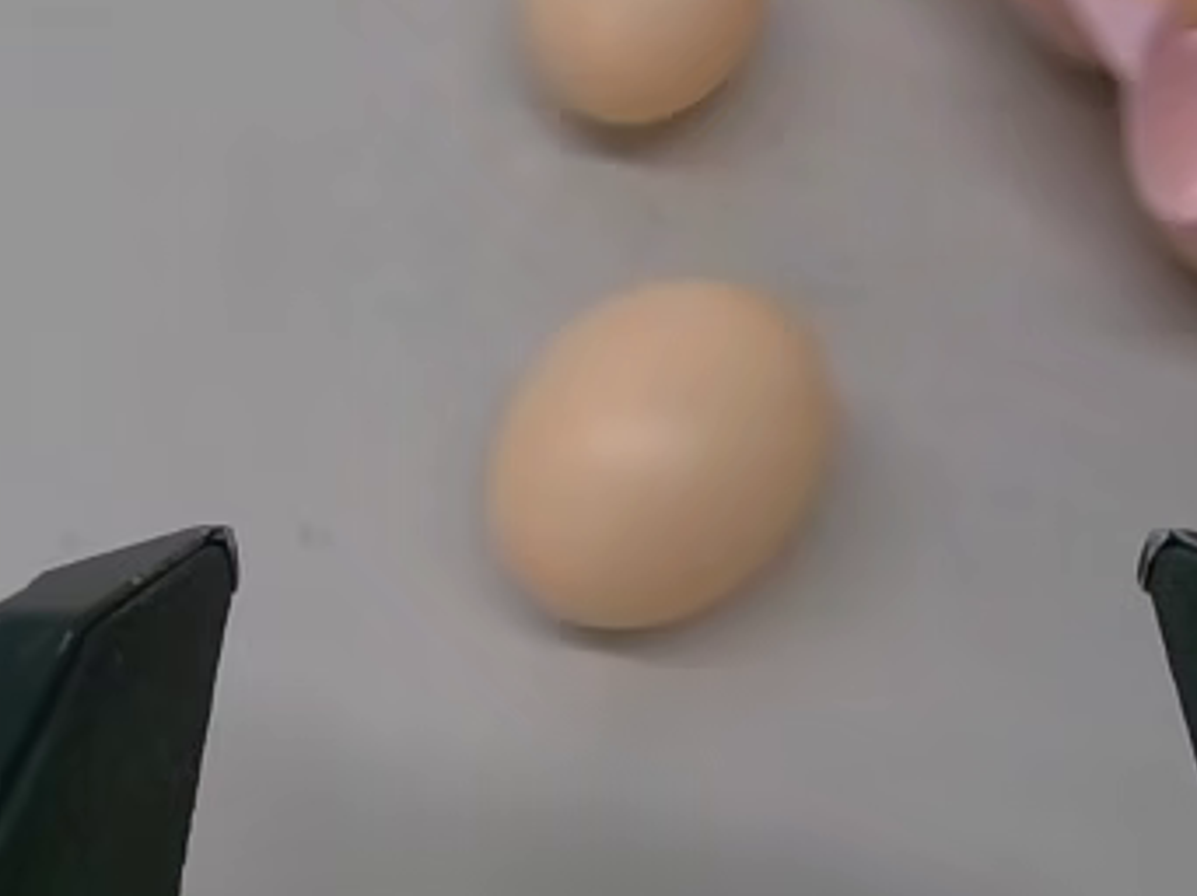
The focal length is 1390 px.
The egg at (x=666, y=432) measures 4.6 centimetres across.
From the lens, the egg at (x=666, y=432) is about 15.8 centimetres away.
